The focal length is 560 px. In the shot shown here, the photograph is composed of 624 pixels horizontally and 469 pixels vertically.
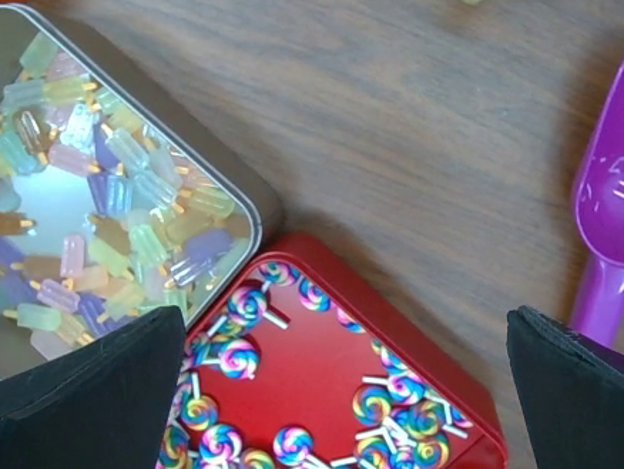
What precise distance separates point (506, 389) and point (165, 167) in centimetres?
25.3

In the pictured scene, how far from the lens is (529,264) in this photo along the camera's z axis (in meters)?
0.330

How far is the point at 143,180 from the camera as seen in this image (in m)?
0.348

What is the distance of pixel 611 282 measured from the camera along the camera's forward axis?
0.285 m

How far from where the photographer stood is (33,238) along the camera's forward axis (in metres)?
0.375

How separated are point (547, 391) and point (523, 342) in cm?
1.8

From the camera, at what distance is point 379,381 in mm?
354

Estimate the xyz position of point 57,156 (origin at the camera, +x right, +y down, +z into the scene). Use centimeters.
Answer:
(-15.8, -4.9, 36.0)

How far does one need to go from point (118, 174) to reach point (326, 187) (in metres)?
0.128

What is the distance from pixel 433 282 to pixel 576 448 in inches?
9.59

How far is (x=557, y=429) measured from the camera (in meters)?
0.109

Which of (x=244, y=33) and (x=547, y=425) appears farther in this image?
(x=244, y=33)

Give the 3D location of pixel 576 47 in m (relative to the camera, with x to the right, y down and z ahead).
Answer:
(0.147, -0.104, 0.303)

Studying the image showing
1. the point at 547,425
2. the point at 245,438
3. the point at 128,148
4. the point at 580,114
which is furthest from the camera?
the point at 245,438

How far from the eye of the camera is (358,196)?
339mm

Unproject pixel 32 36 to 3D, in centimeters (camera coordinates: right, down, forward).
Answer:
(-16.3, -11.5, 33.7)

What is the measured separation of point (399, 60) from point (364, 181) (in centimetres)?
7.2

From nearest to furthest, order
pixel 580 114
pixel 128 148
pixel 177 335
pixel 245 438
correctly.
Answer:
pixel 177 335
pixel 580 114
pixel 128 148
pixel 245 438

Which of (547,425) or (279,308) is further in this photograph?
(279,308)

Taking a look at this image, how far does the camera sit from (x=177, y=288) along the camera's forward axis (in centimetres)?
35.6

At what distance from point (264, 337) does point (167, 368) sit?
0.744ft

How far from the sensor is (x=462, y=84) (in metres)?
0.317

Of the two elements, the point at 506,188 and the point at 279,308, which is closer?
the point at 506,188
